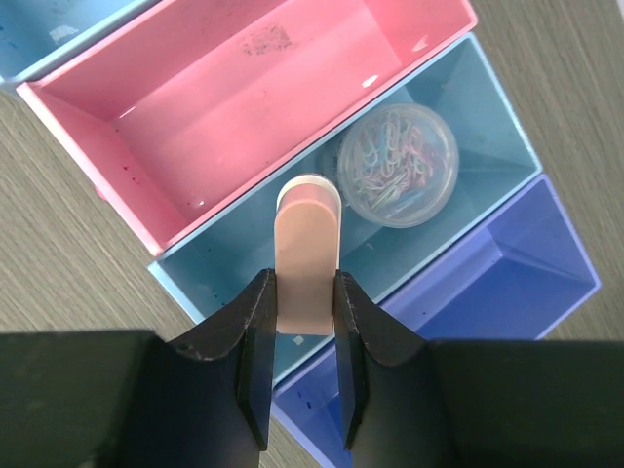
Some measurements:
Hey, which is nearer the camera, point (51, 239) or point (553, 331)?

Point (51, 239)

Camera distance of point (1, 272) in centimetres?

20.0 cm

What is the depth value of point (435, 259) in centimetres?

17.5 cm

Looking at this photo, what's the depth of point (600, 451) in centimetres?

2.9 cm

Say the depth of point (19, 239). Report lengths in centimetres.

20.0 cm

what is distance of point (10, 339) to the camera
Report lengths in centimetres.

3.4 cm

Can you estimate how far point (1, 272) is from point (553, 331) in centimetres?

35.9 cm

